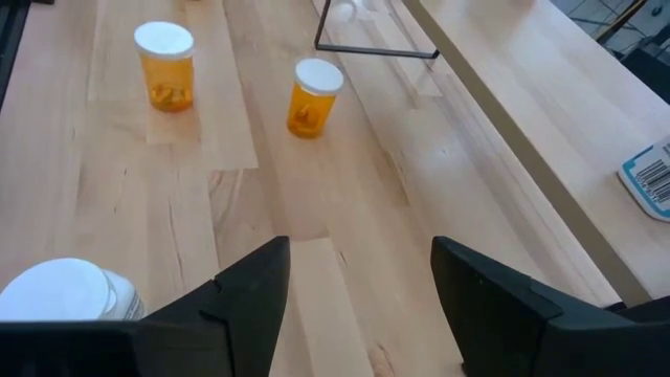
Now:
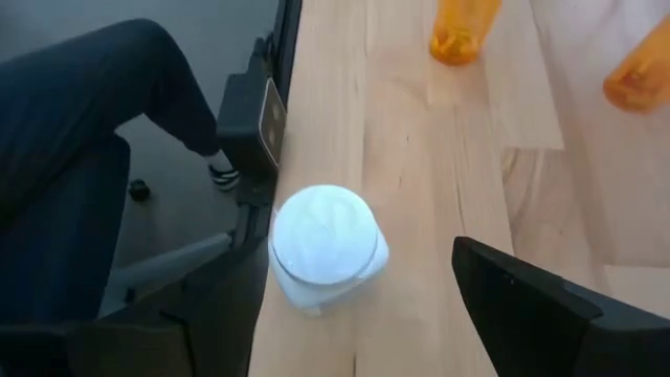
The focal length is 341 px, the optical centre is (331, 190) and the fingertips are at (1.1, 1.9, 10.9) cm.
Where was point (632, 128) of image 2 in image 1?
[306, 148]
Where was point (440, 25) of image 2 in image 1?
[149, 80]
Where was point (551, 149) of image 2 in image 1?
[248, 168]
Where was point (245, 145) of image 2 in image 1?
out of view
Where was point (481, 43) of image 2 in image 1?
[191, 94]
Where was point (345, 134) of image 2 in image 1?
[60, 175]
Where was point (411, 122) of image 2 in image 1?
[130, 159]
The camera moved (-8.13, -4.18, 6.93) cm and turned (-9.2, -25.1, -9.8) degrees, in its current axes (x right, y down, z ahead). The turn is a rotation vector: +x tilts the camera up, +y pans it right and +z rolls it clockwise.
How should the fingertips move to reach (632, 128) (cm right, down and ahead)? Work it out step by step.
Match in image 1: (306, 148)
Lens distortion: small
Corrected for the turn = (306, 148) rotated by (9.2, 25.1, 9.8) degrees = (477, 95)
Disparity in x = 477 − 632 = -155 px
Pixels from centre = 477 − 331 = 146 px
Depth = (focal length × move right − pixels from centre × move ahead) / disparity = (341 × (-8.13) − 146 × 6.93) / (-155) = (-2772.33 − 1011.78) / (-155) = -3784.11 / (-155) = 24.4 cm
Right of the camera ≈ 21.8 cm
Down from the camera ≈ -4.5 cm
From the fingertips = (right, down, depth) − fingertips = (21.8, -4.5, 24.4) − (1.1, 1.9, 10.9) = (20.7, -6.4, 13.5) cm
Between the fingers? no
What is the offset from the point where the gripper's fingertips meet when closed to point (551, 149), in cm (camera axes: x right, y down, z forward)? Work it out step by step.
Match in image 1: (248, 168)
Lens distortion: small
Corrected for the turn = (248, 168) rotated by (9.2, 25.1, 9.8) degrees = (409, 111)
Disparity in x = 409 − 551 = -142 px
Pixels from centre = 409 − 331 = 78 px
Depth = (focal length × move right − pixels from centre × move ahead) / disparity = (341 × (-8.13) − 78 × 6.93) / (-142) = (-2772.33 − 540.54) / (-142) = -3312.87 / (-142) = 23.3 cm
Right of the camera ≈ 15.2 cm
Down from the camera ≈ -2.9 cm
From the fingertips = (right, down, depth) − fingertips = (15.2, -2.9, 23.3) − (1.1, 1.9, 10.9) = (14.1, -4.8, 12.4) cm
Between the fingers? no
